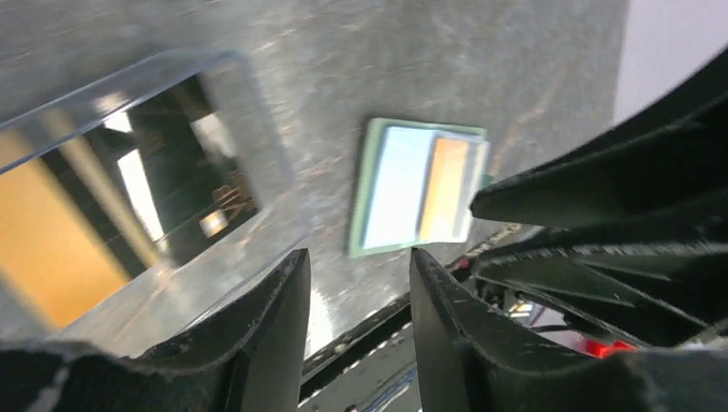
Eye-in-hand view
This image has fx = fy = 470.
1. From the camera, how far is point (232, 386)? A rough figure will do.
6 centimetres.
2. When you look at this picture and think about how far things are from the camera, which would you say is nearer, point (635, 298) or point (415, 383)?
Point (635, 298).
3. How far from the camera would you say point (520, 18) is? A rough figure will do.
43 centimetres.
